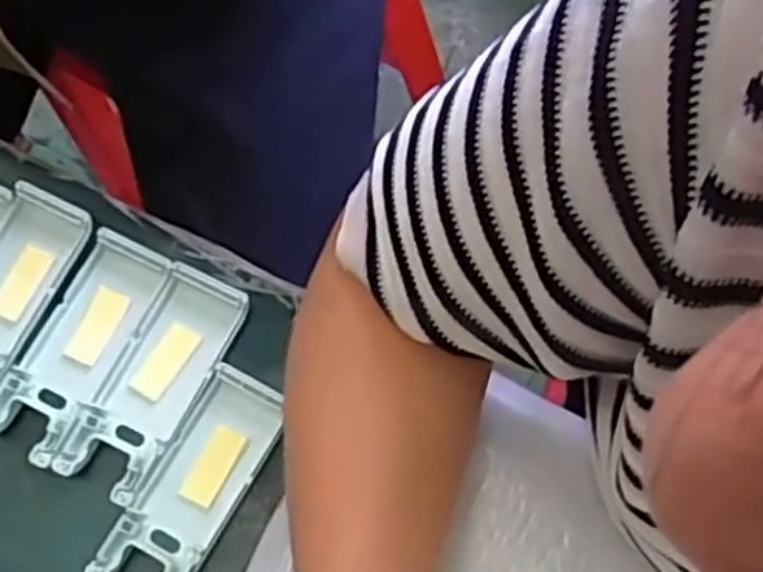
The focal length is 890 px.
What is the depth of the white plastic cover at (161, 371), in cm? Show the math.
Edges: (197, 270), (67, 476)
Real size ≈ 10.8 cm
Size in pixels = √((197 - 67)² + (476 - 270)²) = 244 px
Distance from the camera = focal length · real size / size in pixels = 890 · 10.8 / 244 = 39.4 cm
